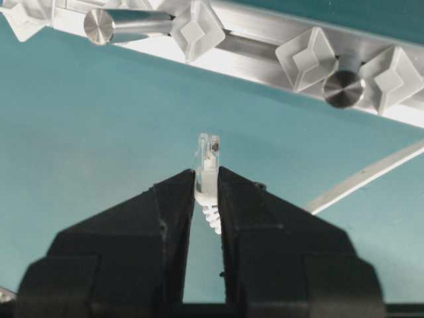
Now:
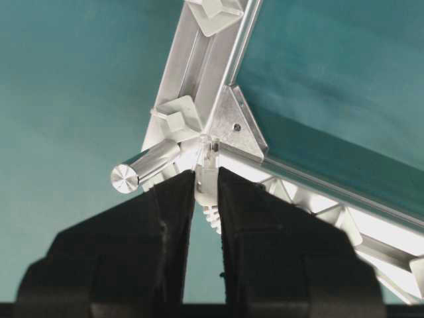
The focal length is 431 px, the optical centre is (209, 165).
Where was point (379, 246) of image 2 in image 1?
[246, 43]
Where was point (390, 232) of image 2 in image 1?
[251, 22]
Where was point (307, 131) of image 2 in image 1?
out of view
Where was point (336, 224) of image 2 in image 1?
[191, 19]
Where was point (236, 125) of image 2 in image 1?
out of view
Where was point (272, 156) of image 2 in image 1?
out of view
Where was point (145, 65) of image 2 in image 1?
out of view
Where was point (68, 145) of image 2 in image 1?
out of view
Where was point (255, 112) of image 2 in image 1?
out of view
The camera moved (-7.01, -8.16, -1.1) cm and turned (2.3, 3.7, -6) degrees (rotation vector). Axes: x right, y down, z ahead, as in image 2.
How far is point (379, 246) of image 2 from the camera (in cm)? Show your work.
Match in image 1: (246, 43)
Lens distortion: small
With the camera's turn undone = (246, 43) rotated by (-2.3, -3.7, 6) degrees = (229, 65)
Shift in y = 65 − 246 = -181 px
Pixels from centre = 65 − 165 = -100 px
Depth = (focal length × move down − pixels from centre × move ahead) / shift = (431 × (-8.16) − (-100) × (-1.1)) / (-181) = (-3516.96 − 110) / (-181) = -3626.96 / (-181) = 20.0 cm
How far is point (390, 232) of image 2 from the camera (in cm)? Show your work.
Match in image 1: (251, 22)
Lens distortion: small
With the camera's turn undone = (251, 22) rotated by (-2.3, -3.7, 6) degrees = (236, 45)
Shift in y = 45 − 232 = -187 px
Pixels from centre = 45 − 165 = -120 px
Depth = (focal length × move down − pixels from centre × move ahead) / shift = (431 × (-8.16) − (-120) × (-1.1)) / (-187) = (-3516.96 − 132) / (-187) = -3648.96 / (-187) = 19.5 cm
